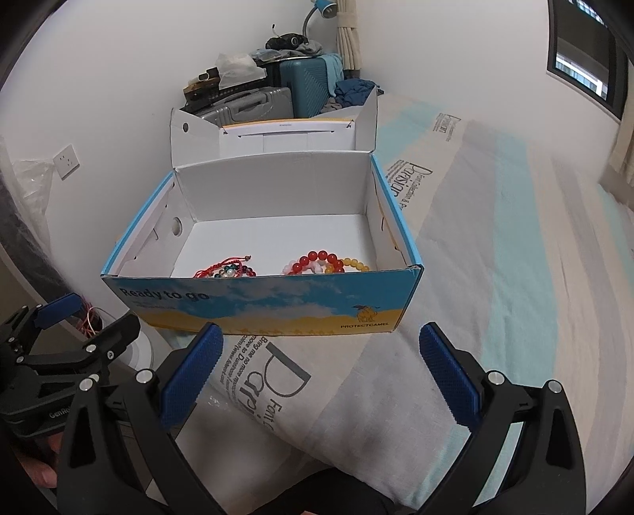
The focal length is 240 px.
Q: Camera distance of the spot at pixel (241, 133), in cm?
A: 53.4 centimetres
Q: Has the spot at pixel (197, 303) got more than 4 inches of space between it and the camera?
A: Yes
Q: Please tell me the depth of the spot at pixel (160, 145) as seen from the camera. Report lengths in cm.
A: 72.4 centimetres
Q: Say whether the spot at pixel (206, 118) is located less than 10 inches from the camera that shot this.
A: No
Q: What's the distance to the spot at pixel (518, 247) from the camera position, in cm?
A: 37.5 centimetres
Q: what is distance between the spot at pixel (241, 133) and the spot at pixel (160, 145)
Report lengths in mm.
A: 491 millimetres
